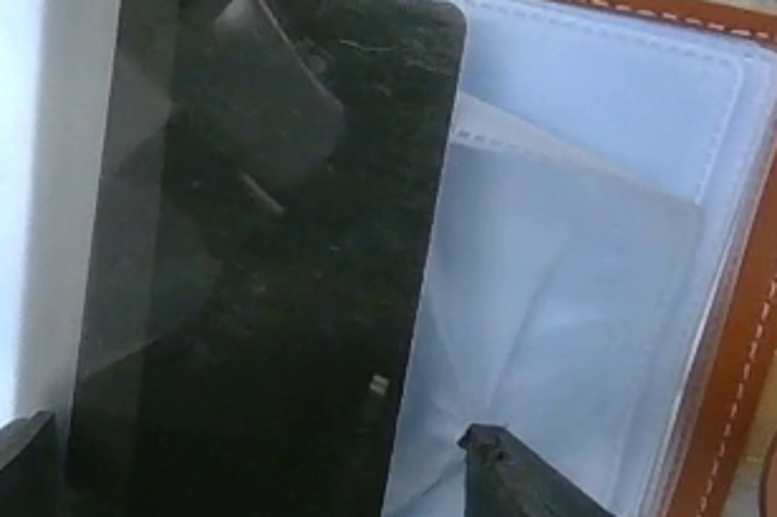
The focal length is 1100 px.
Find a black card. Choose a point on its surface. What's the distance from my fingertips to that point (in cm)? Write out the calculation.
Where the fingertips would meet: at (257, 448), depth ≈ 14.9 cm
Black card: at (283, 81), depth ≈ 13.6 cm
Forward = object depth - fingertip depth = 13.6 - 14.9 = -1.3 cm
Right of the fingertips ≈ 0.4 cm
Down from the fingertips ≈ -4.7 cm
Total distance = sqrt(forward^2 + right^2 + down^2) = sqrt((-1.3)^2 + 0.4^2 + (-4.7)^2) = 4.9 cm
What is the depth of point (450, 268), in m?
0.15
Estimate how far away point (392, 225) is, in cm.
13.8
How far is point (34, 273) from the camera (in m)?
0.15
